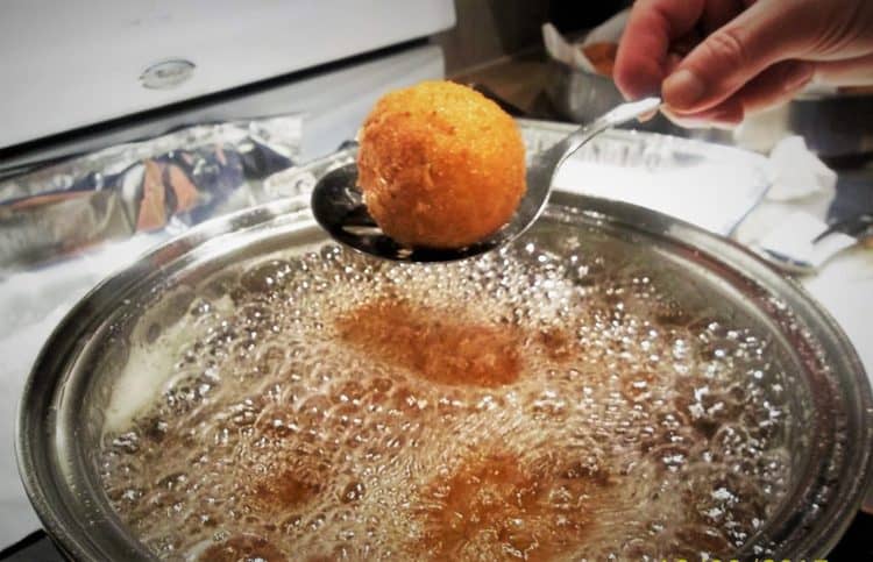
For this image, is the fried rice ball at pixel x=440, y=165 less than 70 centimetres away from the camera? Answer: Yes
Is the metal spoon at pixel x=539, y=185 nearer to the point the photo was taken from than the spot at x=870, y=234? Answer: Yes
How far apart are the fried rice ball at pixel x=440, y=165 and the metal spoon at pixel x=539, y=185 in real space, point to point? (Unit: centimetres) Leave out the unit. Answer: 5.9
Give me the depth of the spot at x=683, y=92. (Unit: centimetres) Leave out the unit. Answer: 38.6
